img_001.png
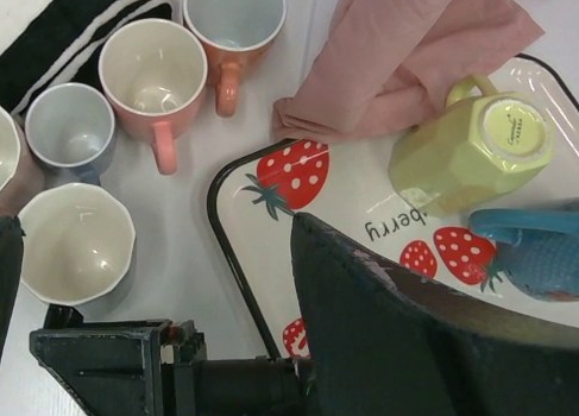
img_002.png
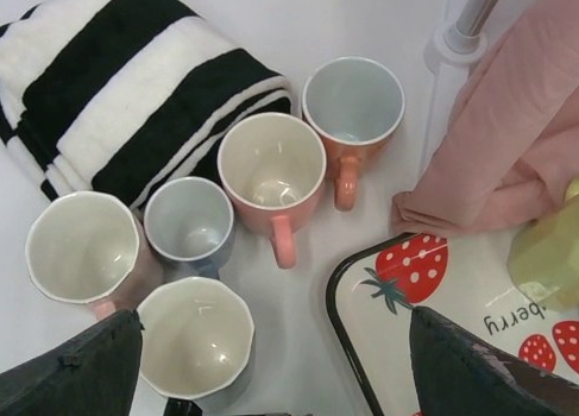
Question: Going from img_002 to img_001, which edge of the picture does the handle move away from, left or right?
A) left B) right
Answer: B

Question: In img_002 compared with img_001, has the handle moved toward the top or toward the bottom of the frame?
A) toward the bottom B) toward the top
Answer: A

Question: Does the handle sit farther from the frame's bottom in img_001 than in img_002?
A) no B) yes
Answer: B

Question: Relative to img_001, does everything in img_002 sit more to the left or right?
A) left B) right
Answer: B

